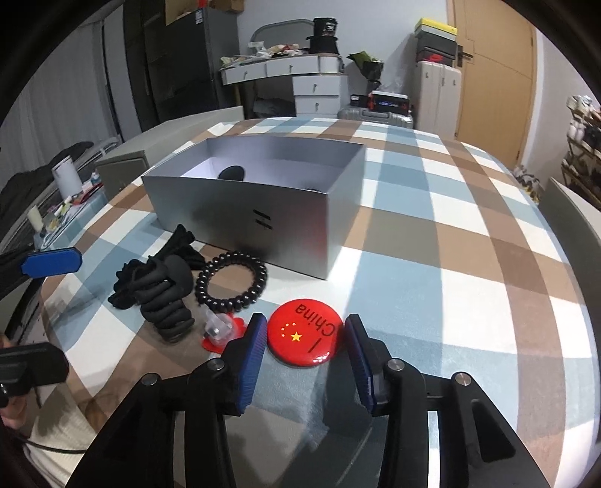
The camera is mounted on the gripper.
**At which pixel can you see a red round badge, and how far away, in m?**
<305, 334>, 0.122 m

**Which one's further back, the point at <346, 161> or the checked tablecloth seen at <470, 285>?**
the point at <346, 161>

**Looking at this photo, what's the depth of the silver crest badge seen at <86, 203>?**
not in view

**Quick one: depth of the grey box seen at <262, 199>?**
0.127 m

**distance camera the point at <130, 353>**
0.115 m

